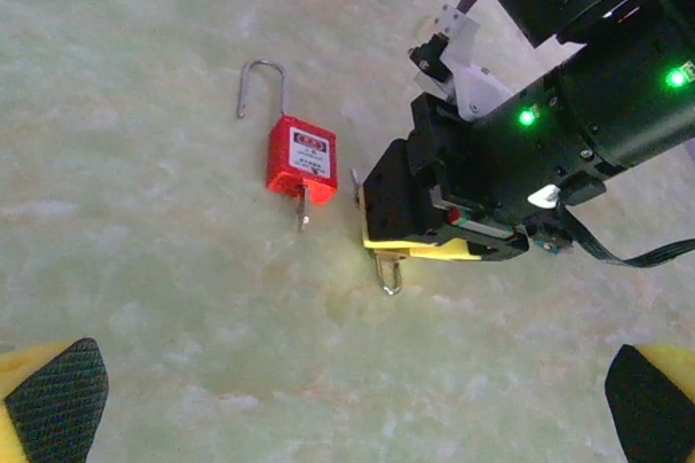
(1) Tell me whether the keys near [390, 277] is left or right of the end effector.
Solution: right
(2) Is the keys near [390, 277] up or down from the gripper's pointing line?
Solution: down
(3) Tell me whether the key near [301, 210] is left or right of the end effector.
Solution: left
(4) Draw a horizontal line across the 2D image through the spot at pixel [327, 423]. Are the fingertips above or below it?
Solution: above
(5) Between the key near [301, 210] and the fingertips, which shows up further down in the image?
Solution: the fingertips
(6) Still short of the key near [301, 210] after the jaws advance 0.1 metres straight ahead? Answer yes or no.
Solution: yes
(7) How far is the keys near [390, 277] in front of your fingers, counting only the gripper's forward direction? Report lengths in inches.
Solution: 7.3 inches
